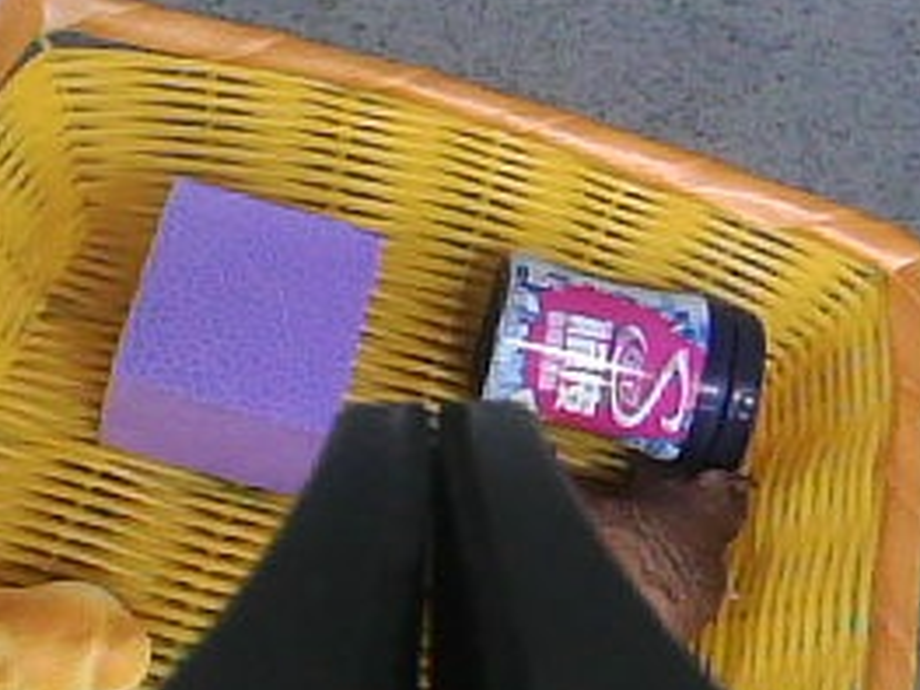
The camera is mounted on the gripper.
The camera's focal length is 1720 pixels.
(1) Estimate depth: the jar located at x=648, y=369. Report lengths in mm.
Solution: 486 millimetres
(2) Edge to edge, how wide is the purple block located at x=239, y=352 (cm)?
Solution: 5.9 centimetres
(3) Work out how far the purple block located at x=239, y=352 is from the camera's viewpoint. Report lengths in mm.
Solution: 448 millimetres
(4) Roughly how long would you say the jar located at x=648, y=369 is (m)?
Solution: 0.080 metres
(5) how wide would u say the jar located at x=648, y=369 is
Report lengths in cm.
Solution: 4.4 centimetres
